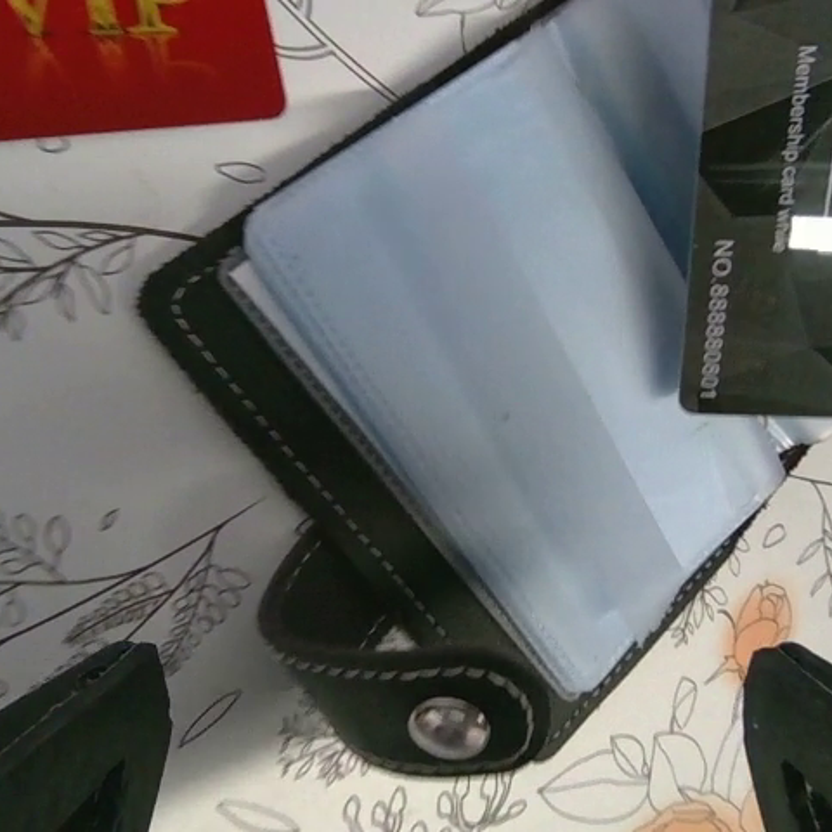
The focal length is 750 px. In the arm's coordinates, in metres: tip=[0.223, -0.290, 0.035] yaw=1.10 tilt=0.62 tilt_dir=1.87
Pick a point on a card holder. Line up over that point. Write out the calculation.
Card holder: at (444, 694)
Where the gripper would land: (459, 685)
Offset right in the image ≈ -0.004 m
Offset up in the image ≈ 0.002 m
Image right, in the arm's axes = (cos(yaw), sin(yaw)) = (cos(1.10), sin(1.10)) = (0.454, 0.891)
Image up, in the arm's axes = (-sin(yaw), cos(yaw)) = (-0.891, 0.454)
Move = offset right * image right + offset up * image up = -0.004 * (0.454, 0.891) + 0.002 * (-0.891, 0.454) = (-0.004, -0.003) m
Target = tip + move = (0.223, -0.290) + (-0.004, -0.003) = (0.219, -0.293) m
Distance to move = sqrt((-0.004)^2 + (-0.003)^2) = 0.005 m
Lined up already (within 0.02 m)? 0.005 < 0.02, so yes
